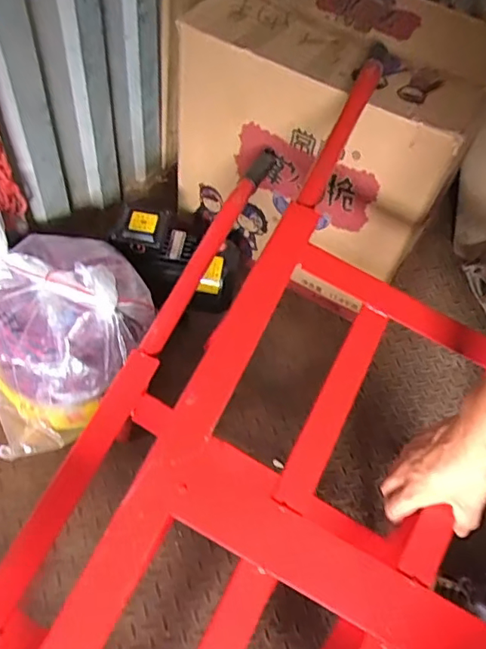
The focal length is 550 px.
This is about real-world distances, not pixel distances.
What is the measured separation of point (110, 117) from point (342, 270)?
0.841m

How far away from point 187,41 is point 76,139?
34.5cm

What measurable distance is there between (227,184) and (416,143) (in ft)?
1.741

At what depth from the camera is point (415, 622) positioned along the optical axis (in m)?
0.510

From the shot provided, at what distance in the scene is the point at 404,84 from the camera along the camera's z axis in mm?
1026

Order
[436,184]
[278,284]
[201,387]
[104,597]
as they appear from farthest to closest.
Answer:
[436,184], [278,284], [201,387], [104,597]

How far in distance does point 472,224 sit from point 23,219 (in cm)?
105.1

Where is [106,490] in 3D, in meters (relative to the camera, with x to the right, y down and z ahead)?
(-0.270, 0.328, 1.046)

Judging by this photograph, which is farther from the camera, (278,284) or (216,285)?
(216,285)

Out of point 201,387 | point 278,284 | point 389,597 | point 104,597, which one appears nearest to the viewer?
point 104,597

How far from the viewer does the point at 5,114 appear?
40.22 inches

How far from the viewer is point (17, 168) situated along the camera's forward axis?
1087mm

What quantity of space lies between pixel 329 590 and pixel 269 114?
38.43 inches

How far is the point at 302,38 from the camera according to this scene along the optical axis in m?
1.078

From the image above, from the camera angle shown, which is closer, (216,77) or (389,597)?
(389,597)

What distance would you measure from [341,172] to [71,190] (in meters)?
0.647

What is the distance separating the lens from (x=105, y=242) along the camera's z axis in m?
1.162

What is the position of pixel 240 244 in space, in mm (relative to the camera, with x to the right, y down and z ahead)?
(-8, -191, 1359)

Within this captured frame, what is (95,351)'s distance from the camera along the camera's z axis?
1.033 meters

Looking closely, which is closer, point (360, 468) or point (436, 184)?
point (436, 184)

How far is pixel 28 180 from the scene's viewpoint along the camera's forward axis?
113.1 cm

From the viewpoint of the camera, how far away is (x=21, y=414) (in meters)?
1.075

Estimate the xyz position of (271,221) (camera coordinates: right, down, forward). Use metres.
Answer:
(0.061, -0.224, 1.246)
